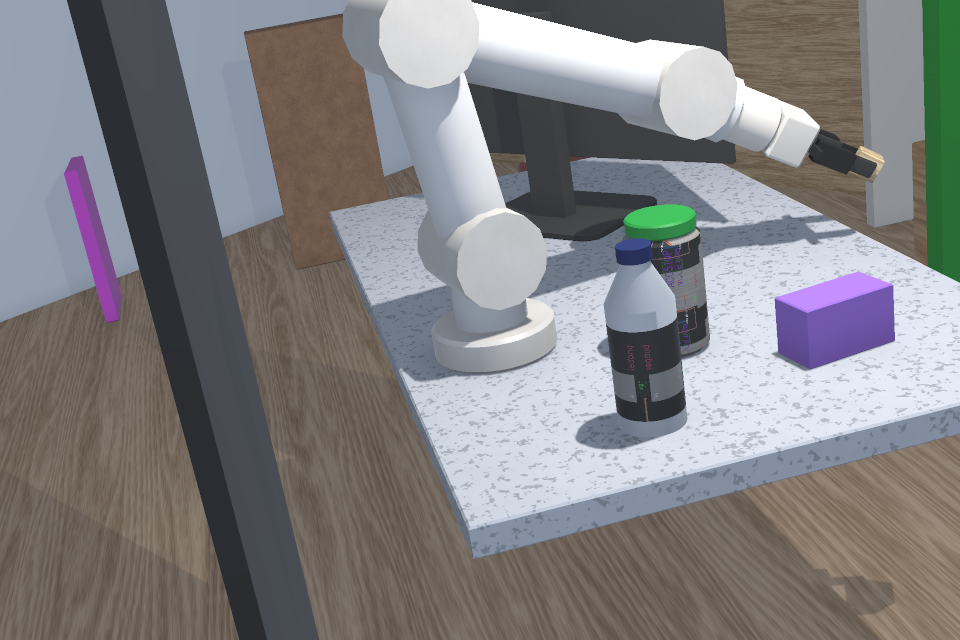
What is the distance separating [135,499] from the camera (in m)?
2.786

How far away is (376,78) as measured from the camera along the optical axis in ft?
17.025

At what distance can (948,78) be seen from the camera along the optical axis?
2.325m

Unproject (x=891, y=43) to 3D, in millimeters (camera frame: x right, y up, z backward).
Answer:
(1201, 807, -3533)

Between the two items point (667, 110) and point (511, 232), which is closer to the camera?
point (511, 232)

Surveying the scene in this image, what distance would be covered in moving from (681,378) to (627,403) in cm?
5.1

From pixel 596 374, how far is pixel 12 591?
1771 millimetres

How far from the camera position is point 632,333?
1001 millimetres

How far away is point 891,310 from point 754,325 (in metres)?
0.144

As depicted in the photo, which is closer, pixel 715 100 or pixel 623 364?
pixel 623 364

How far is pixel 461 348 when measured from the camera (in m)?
1.206

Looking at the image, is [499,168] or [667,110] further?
[499,168]

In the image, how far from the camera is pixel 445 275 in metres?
1.204

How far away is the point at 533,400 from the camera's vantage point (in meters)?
1.137

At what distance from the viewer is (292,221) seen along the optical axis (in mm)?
4170

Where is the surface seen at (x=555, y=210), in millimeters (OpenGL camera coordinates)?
(102, 148, -1635)

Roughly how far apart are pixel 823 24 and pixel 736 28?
33.3 centimetres
